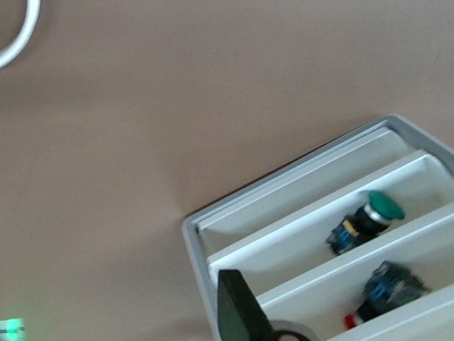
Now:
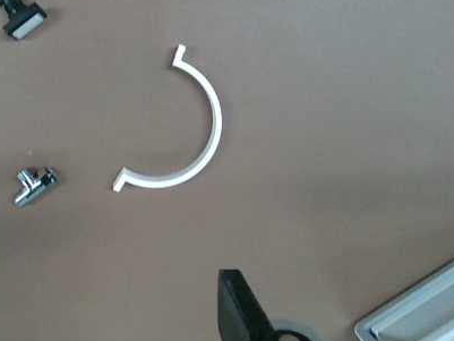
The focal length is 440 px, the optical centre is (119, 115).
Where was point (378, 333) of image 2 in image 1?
[204, 228]
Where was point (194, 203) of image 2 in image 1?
[10, 93]
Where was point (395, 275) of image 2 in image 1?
[232, 174]
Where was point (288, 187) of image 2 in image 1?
[122, 79]
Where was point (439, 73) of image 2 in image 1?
out of view
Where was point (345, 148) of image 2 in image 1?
[194, 38]
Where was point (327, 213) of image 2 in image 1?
[166, 110]
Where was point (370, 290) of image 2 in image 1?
[205, 187]
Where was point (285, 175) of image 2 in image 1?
[120, 65]
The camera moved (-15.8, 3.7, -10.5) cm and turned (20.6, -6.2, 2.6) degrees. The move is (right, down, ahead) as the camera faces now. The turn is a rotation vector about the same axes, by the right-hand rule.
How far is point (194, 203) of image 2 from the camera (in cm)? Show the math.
In image 1: (10, 93)
Lens distortion: small
Corrected for the turn = (10, 93) rotated by (-20.6, 6.2, -2.6) degrees = (59, 259)
Disparity in x = 59 - 194 = -135 px
Pixels from centre = 59 - 119 = -60 px
Depth = (focal length · move right - pixels from centre · move ahead) / disparity = (440 · (-15.8) - (-60) · (-10.5)) / (-135) = (-6952 - 630) / (-135) = -7582 / (-135) = 56.2 cm
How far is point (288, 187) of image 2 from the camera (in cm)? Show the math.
In image 1: (122, 79)
Lens distortion: small
Corrected for the turn = (122, 79) rotated by (-20.6, 6.2, -2.6) degrees = (173, 240)
Disparity in x = 173 - 288 = -115 px
Pixels from centre = 173 - 119 = 54 px
Depth = (focal length · move right - pixels from centre · move ahead) / disparity = (440 · (-15.8) - 54 · (-10.5)) / (-115) = (-6952 - (-567)) / (-115) = -6385 / (-115) = 55.5 cm
